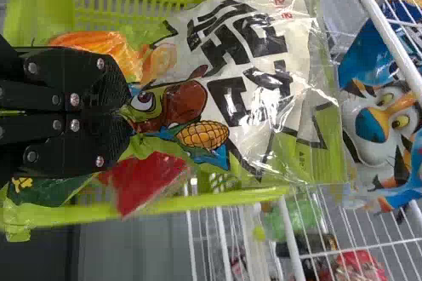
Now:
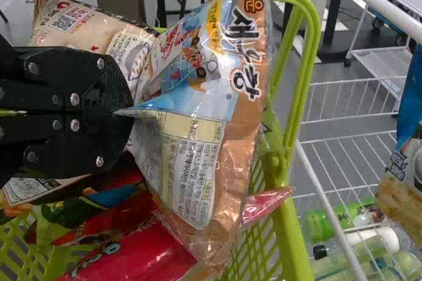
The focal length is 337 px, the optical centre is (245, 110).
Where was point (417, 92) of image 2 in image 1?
[358, 55]
